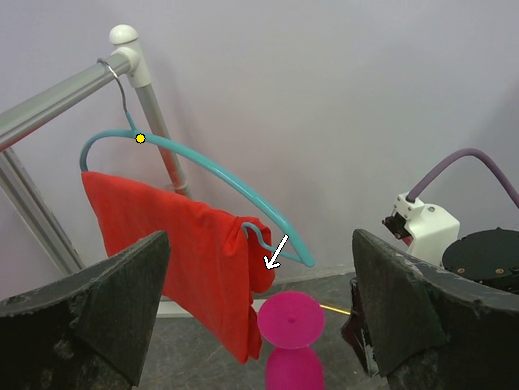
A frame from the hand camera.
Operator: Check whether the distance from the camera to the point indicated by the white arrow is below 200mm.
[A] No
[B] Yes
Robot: A
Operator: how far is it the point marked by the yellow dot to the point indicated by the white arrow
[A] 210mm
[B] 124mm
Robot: A
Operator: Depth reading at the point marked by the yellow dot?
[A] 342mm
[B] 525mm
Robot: A
